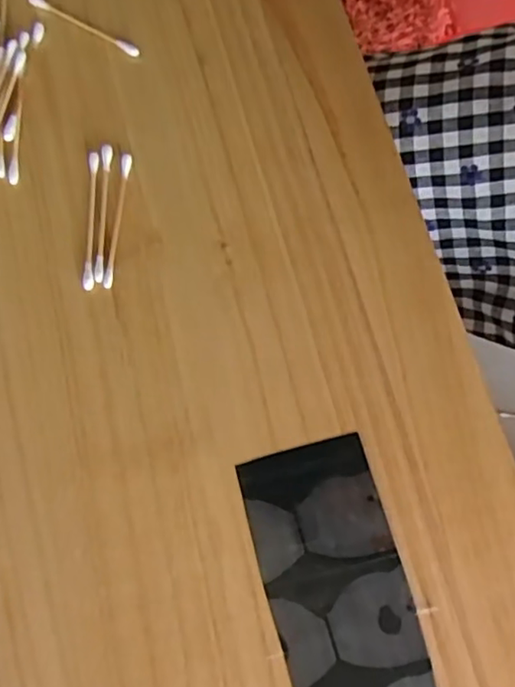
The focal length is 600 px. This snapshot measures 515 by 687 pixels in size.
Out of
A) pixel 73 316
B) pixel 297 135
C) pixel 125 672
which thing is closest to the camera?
pixel 125 672

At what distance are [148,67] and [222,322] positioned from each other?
151mm

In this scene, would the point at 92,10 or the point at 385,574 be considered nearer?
the point at 385,574

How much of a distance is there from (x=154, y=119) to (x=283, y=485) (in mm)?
203

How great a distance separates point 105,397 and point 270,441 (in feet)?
0.267

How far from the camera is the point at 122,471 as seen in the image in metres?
0.273

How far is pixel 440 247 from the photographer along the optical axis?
0.371 metres

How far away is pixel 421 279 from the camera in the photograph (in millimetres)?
302

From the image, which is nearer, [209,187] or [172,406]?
[172,406]

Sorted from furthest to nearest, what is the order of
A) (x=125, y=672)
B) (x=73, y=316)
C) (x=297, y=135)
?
(x=297, y=135)
(x=73, y=316)
(x=125, y=672)

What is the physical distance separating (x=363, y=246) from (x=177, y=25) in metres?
0.164

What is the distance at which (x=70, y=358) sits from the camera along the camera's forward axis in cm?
28.8

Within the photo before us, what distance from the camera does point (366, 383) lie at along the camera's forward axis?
0.932 feet

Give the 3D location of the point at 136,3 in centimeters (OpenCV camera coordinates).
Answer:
(-6.8, -18.7, 34.9)

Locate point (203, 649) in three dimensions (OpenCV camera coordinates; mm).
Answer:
(-24, 135, 251)

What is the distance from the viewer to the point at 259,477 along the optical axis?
27.2 centimetres

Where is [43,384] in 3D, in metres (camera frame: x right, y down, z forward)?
(-0.104, 0.021, 0.285)

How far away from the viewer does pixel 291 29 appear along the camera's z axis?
1.109 feet

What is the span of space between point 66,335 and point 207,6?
19.9cm

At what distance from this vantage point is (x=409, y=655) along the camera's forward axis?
251 mm

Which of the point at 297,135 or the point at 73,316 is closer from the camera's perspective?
the point at 73,316

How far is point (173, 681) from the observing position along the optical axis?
9.77 inches

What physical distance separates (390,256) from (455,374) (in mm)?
67
